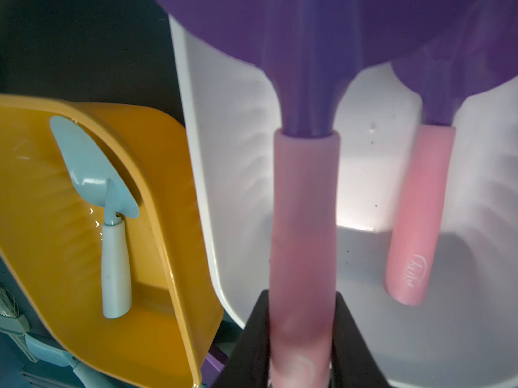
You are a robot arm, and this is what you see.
The pink handle at <420, 209> stays put; to reach it, must the light blue shovel at <98, 183> move farther from the camera or closer to it?
closer
Toward the pink handle at <420, 209>: must the light blue shovel at <98, 183> shift left or right in the frame?
right
